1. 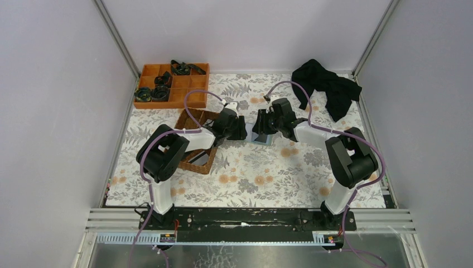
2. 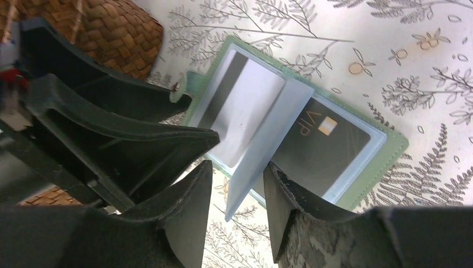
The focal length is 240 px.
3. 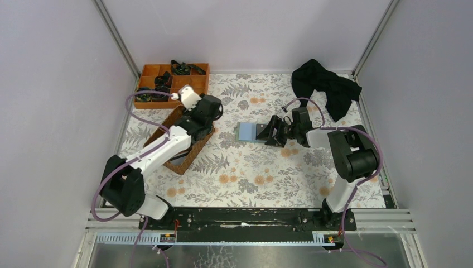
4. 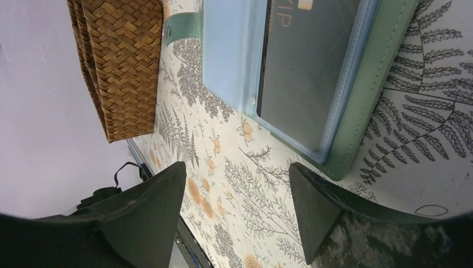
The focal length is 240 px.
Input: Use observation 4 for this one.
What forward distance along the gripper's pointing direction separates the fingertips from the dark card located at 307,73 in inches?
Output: 0.9 inches
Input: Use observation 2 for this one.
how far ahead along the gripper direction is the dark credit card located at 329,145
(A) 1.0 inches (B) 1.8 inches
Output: A
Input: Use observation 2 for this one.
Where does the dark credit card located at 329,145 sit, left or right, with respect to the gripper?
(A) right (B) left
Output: A
